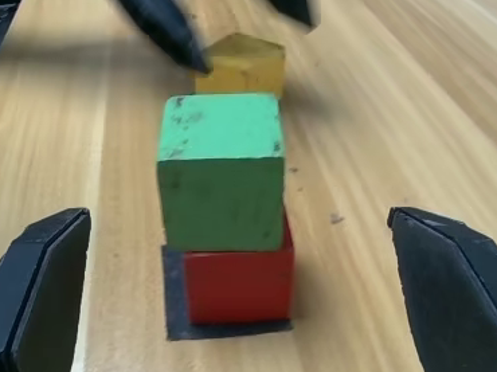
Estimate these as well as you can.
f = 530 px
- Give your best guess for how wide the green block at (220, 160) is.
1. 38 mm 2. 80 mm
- 1
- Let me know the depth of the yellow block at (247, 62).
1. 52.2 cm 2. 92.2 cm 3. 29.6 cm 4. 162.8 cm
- 3
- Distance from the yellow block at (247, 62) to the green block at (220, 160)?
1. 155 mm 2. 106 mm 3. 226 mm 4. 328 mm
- 1
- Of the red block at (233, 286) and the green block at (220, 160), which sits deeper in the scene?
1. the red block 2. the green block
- 1
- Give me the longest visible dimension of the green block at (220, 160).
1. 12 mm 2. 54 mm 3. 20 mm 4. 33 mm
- 2
